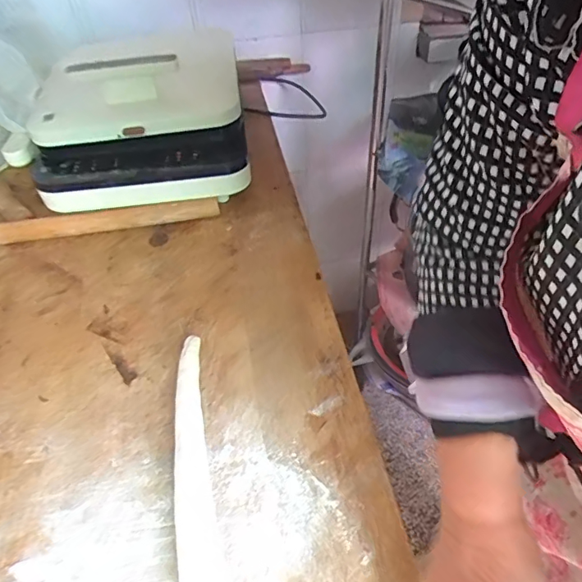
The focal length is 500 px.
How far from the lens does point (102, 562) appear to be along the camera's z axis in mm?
404

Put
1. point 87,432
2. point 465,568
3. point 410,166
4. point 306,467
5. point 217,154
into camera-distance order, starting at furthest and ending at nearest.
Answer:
point 410,166 > point 217,154 > point 87,432 > point 306,467 > point 465,568

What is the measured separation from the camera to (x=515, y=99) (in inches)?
9.94

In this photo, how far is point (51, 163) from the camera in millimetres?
707

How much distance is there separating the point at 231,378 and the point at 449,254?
0.273 m

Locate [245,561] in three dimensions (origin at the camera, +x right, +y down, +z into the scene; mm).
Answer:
(-36, 219, 393)

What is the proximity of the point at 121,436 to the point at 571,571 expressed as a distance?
0.510 metres

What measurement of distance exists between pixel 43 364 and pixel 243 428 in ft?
0.800

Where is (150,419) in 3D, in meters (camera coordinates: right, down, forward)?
(-0.139, 0.129, 0.499)

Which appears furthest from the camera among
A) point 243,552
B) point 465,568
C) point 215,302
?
point 215,302

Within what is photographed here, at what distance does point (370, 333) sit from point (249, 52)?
704mm

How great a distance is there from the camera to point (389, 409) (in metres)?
1.350

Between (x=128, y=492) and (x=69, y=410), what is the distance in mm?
120

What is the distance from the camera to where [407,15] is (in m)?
1.041

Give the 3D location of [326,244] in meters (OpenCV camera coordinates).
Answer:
(0.100, -0.127, 1.397)

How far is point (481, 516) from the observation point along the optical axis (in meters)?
0.340

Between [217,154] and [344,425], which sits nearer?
[344,425]

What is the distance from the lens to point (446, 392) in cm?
34.5

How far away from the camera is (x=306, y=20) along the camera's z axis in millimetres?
1007

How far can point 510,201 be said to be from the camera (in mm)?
294

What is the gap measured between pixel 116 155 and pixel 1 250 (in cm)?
20.6

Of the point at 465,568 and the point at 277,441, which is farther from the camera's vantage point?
the point at 277,441
